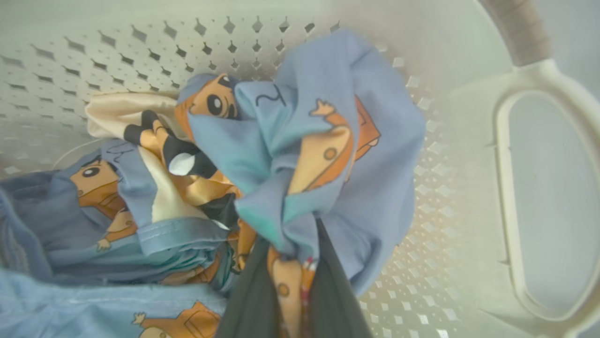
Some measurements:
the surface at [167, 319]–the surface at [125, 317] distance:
2 cm
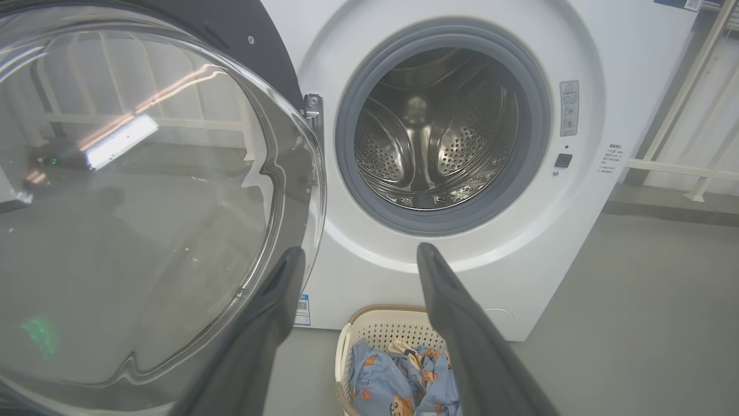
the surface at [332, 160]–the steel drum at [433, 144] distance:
16 cm
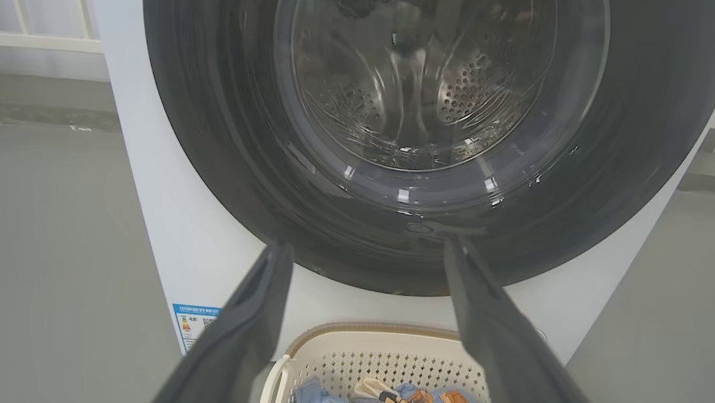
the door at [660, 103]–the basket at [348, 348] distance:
44 cm
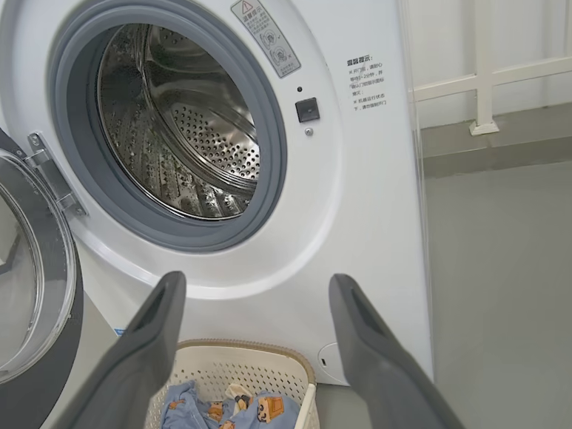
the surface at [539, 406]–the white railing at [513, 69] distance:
87 cm
